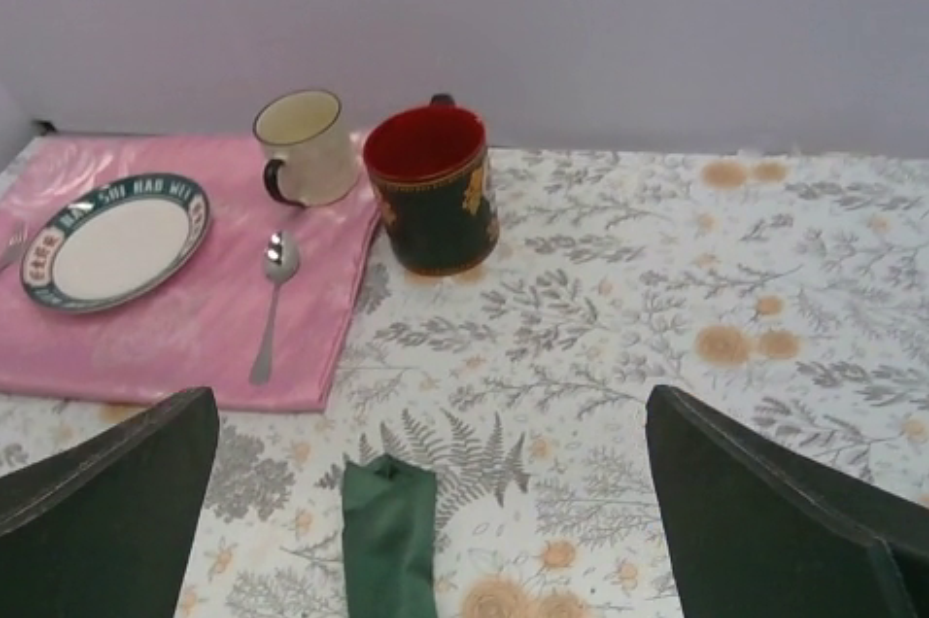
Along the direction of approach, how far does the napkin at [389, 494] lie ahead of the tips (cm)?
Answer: 15.6
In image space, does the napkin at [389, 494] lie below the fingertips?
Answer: yes
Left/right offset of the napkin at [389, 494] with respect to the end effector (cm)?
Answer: 3.1 left
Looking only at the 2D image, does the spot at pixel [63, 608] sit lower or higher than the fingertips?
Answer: lower
